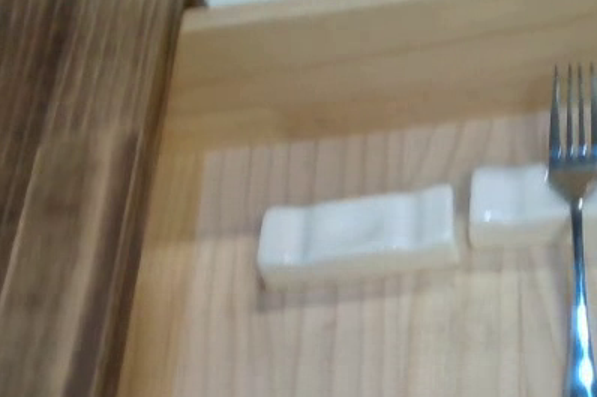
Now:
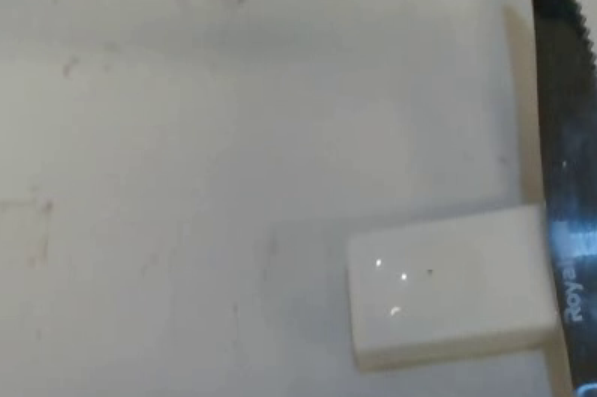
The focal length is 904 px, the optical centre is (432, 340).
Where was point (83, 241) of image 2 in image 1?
out of view
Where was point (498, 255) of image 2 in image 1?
out of view
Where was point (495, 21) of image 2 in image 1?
out of view
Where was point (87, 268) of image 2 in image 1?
out of view
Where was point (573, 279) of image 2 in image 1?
out of view
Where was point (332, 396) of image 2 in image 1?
out of view
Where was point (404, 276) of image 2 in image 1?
out of view
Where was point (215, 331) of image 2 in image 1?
out of view
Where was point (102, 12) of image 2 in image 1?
out of view
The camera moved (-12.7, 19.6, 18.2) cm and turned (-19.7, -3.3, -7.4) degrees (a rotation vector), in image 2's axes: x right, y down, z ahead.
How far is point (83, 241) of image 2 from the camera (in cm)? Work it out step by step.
In image 1: out of view, so can't triangulate
Estimated depth ≈ 25.5 cm
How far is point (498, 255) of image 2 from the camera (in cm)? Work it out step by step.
In image 1: out of view, so can't triangulate
Estimated depth ≈ 21.5 cm
